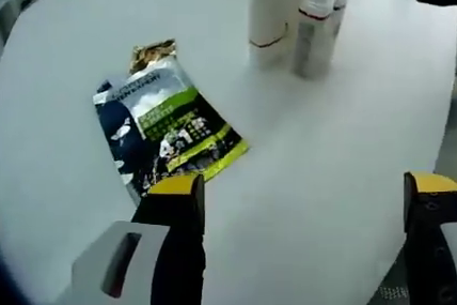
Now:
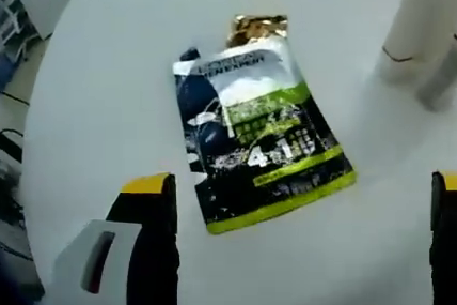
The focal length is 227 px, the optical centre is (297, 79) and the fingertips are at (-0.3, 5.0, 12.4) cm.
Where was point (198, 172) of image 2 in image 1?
[125, 174]
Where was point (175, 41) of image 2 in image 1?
[91, 79]
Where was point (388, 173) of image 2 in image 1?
[276, 137]
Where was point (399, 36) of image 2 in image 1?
[256, 26]
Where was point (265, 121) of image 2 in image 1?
[167, 121]
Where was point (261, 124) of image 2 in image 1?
[165, 124]
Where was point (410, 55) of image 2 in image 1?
[273, 39]
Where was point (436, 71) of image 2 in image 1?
[296, 44]
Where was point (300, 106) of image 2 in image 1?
[192, 103]
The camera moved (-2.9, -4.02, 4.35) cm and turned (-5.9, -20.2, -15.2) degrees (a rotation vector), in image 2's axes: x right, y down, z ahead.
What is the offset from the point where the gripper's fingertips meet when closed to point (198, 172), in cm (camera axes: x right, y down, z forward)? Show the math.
Match in image 1: (125, 174)
Lens distortion: significant, but it mostly cancels in the depth
Corrected for the turn = (125, 174) rotated by (5.9, 20.2, 15.2) degrees = (218, 105)
Parallax in y = 105 - 172 = -67 px
Pixels from centre = 105 - 79 = 26 px
Depth = (focal length * move down - pixels from centre * move ahead) / parallax = (227 * (-4.02) - 26 * 4.35) / (-67) = (-912.54 - 113.1) / (-67) = -1025.64 / (-67) = 15.3 cm
Right of the camera: about -7.7 cm
Down from the camera: about 7.3 cm
Offset = (right, down, depth) - fingertips = (-7.7, 7.3, 15.3) - (-0.3, 5.0, 12.4) = (-7.4, 2.3, 2.9) cm
Would the fingertips close on that exact spot? no
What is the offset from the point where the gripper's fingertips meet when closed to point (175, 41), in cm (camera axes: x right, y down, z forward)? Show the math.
Match in image 1: (91, 79)
Lens distortion: too large to triangulate
Estimated depth: about 23.3 cm
Right of the camera: about -14.1 cm
Down from the camera: about -4.4 cm
Offset = (right, down, depth) - fingertips = (-14.1, -4.4, 23.3) - (-0.3, 5.0, 12.4) = (-13.8, -9.4, 10.9) cm
Would the fingertips close on that exact spot? no
